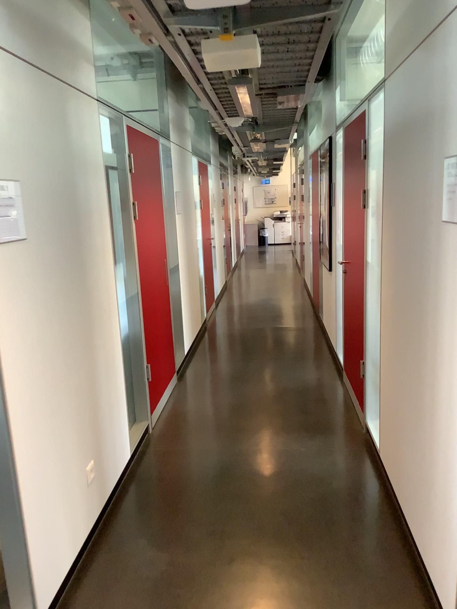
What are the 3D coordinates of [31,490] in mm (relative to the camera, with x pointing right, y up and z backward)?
(-725, -709, -1864)

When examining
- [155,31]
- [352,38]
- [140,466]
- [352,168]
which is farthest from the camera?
[352,38]

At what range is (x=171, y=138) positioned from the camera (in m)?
4.66

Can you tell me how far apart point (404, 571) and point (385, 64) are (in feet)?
7.56

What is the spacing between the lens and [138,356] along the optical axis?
3.41m

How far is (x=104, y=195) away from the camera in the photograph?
9.43 ft

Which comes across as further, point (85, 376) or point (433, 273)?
point (85, 376)

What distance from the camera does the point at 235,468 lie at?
3.06 m

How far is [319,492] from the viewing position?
2.77m

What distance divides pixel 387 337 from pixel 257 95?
205 cm

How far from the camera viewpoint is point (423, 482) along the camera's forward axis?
6.59 feet

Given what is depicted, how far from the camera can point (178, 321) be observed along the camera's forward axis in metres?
4.78

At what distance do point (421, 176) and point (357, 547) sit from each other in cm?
167

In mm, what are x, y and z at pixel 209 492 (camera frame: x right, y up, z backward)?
(-100, -1086, -2818)

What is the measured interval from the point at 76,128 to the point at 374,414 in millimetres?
2291

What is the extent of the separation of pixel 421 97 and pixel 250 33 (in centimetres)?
76

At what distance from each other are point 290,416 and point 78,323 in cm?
197

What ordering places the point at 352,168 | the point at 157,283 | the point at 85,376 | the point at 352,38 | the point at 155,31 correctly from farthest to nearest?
the point at 352,38, the point at 157,283, the point at 352,168, the point at 85,376, the point at 155,31

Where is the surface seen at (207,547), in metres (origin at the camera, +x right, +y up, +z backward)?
(-0.10, -1.17, -2.37)

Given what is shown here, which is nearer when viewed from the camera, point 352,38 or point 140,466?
point 140,466

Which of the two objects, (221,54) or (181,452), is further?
(181,452)

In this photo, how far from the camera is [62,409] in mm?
2145

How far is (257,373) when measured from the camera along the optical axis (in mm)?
4699
